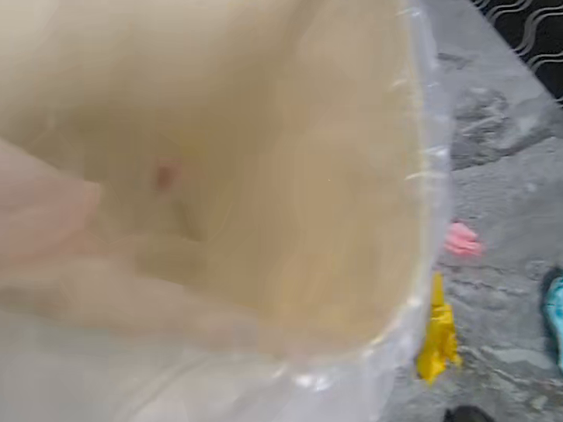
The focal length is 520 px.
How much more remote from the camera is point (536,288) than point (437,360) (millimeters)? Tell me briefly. Roughly 84mm.
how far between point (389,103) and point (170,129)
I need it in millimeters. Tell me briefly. Around 202mm, point to point.
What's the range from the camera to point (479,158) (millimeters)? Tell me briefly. Approximately 596mm.
